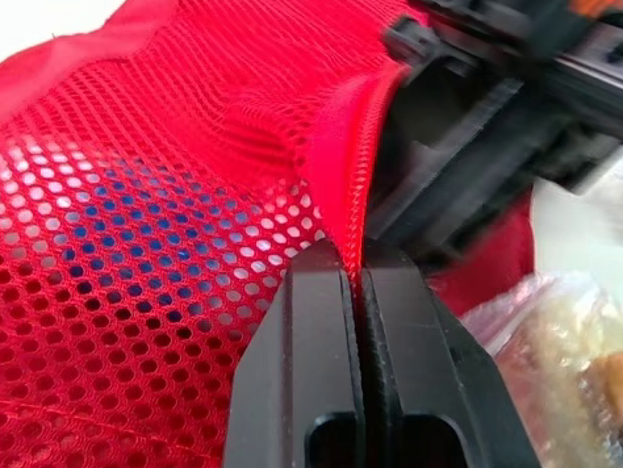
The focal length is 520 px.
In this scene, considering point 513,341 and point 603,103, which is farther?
point 513,341

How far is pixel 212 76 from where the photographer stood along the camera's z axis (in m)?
0.200

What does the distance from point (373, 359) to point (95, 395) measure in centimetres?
6.8

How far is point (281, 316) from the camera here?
0.230ft

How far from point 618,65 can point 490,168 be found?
1.17 inches

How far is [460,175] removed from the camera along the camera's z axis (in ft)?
0.358

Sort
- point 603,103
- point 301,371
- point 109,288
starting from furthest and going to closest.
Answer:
point 109,288 → point 603,103 → point 301,371

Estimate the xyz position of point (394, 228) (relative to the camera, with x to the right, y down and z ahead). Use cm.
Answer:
(1.8, -0.1, 11.0)

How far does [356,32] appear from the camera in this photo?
8.78 inches

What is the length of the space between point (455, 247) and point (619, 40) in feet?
0.172

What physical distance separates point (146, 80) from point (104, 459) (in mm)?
140

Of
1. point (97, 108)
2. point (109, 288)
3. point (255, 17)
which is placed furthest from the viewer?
point (255, 17)

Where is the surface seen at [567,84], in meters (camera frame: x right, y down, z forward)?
(0.049, -0.028, 0.098)

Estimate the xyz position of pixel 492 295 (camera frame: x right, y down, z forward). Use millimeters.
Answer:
(49, 17, 143)

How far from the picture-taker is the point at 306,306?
6.9 centimetres

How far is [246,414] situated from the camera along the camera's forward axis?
62 millimetres

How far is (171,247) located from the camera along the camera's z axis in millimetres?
128

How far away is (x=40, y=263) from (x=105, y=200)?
2.4cm

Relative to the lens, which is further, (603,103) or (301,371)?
(603,103)

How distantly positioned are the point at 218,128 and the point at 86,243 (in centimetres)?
6.4

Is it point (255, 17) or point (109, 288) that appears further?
point (255, 17)

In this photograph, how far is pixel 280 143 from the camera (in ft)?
0.491

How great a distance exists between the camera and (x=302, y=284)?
73 mm
